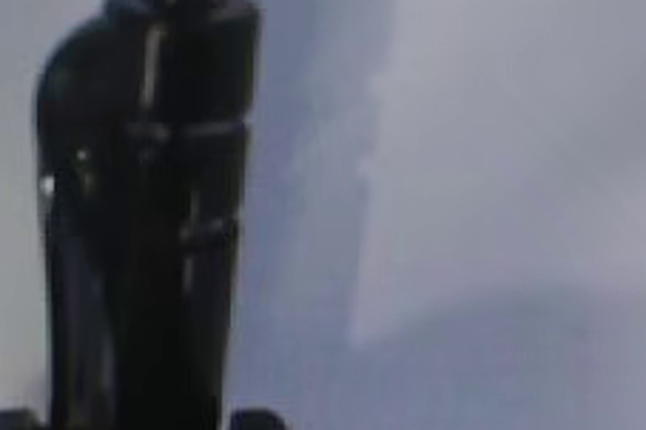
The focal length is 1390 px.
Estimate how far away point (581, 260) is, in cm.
12.2
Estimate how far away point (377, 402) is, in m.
0.128
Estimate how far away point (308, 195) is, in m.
0.120
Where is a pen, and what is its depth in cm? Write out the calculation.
Location: (146, 186)
Edges: (49, 376), (222, 392)
Apparent size = √((222 - 49)² + (392 - 376)²) = 174 px
Actual size ≈ 1.3 cm
Depth = focal length · actual size / apparent size = 1390 · 1.3 / 174 = 10.4 cm
